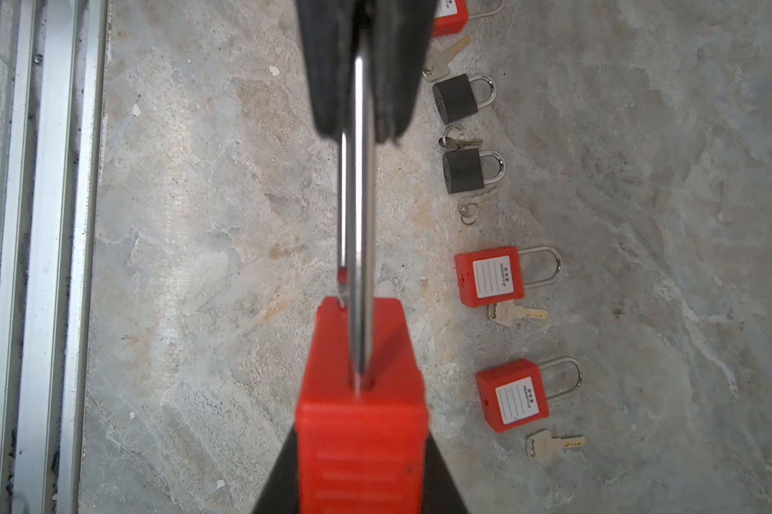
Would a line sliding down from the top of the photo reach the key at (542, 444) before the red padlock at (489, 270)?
no

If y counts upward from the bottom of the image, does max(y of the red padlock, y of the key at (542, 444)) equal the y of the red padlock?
yes

